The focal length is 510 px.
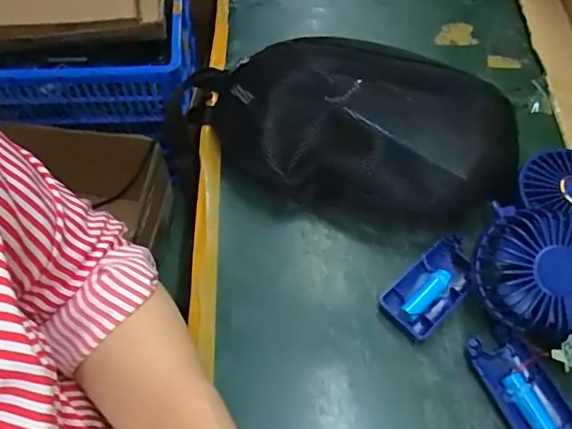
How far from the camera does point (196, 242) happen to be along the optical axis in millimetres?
429

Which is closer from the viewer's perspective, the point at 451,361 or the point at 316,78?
the point at 451,361

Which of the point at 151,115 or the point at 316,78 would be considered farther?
the point at 151,115

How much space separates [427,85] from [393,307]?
0.19 meters

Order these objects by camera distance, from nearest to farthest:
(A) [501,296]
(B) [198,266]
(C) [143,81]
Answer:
(A) [501,296] → (B) [198,266] → (C) [143,81]

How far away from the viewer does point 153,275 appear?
38.1cm

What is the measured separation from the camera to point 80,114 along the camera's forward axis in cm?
104.6

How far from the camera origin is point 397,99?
1.429 ft

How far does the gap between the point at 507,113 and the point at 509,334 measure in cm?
18.0

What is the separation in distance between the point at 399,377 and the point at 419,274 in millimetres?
81

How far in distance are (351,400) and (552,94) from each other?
14.50 inches

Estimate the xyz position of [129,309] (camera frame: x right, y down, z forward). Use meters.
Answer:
(-0.107, 0.065, 0.351)

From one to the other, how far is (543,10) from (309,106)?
32.3cm

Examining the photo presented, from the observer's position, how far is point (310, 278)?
41.8cm

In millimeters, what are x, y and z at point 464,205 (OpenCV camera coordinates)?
(149, -8, 428)

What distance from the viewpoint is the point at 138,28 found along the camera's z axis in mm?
1047

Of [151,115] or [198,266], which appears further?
[151,115]

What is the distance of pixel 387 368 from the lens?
387mm

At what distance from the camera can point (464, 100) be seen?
42.7cm

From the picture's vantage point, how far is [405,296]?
15.90 inches

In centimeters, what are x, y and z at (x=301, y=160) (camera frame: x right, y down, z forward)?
(1.3, -4.6, 43.3)

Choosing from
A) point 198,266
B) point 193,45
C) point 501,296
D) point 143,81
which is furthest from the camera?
point 193,45

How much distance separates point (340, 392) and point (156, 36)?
90.1 centimetres
